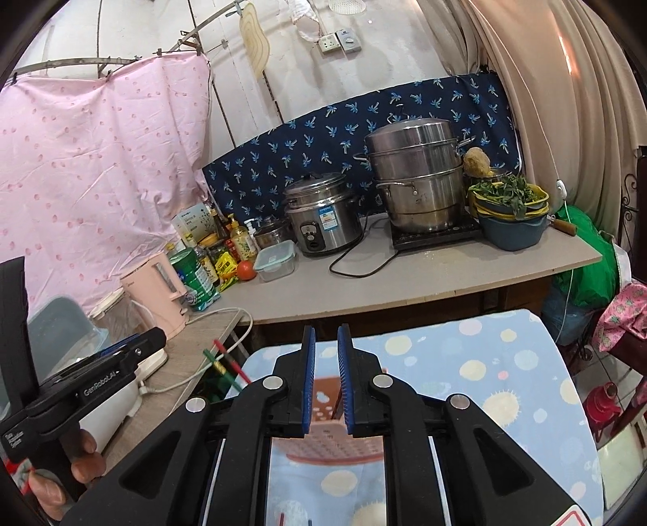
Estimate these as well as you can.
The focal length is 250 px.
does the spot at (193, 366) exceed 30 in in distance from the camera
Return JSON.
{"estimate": false}
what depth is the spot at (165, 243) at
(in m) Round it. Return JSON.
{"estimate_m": 0.90}
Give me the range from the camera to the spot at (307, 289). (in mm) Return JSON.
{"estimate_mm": 727}
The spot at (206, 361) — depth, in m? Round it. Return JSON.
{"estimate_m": 0.52}
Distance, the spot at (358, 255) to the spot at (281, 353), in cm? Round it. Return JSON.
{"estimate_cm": 41}
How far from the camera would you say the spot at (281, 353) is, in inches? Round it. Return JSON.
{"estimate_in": 23}
